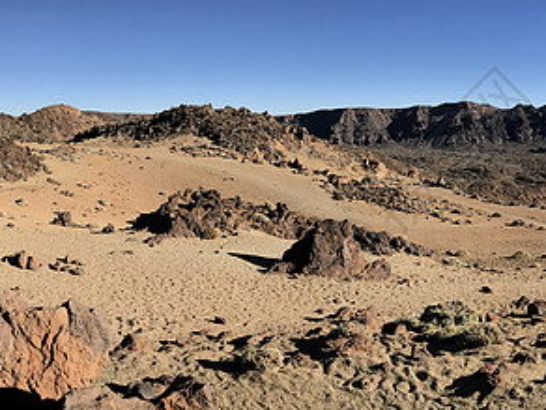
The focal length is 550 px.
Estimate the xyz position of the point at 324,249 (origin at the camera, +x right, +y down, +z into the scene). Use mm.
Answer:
(1797, 1472, 18477)

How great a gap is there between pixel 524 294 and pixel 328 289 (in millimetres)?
5789

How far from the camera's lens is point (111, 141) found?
51252 millimetres

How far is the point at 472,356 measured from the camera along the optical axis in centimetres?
1029

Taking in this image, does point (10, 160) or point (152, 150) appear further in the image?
point (152, 150)

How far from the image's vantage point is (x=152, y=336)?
12647 mm

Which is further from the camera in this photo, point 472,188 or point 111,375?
point 472,188

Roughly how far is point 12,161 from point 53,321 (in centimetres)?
2852

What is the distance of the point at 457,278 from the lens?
61.0 feet

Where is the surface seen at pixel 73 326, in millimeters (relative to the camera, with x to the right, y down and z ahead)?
(-2496, 1609, 8548)

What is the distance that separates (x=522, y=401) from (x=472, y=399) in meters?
0.81

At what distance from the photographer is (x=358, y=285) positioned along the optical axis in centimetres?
1694

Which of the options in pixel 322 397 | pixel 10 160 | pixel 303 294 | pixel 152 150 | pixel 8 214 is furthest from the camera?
pixel 152 150

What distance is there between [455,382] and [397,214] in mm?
26303

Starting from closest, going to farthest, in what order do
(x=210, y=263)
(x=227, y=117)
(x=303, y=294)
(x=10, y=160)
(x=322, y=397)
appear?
(x=322, y=397), (x=303, y=294), (x=210, y=263), (x=10, y=160), (x=227, y=117)

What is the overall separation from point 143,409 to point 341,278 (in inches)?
471

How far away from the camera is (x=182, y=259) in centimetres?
1976

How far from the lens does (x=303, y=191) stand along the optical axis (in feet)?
128

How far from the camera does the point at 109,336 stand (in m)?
9.77

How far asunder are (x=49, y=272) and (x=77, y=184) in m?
17.5

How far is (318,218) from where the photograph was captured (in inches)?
1308

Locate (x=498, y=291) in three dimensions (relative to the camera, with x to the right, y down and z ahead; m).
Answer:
(6.92, 2.72, 16.15)

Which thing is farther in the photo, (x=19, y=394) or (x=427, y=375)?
(x=427, y=375)
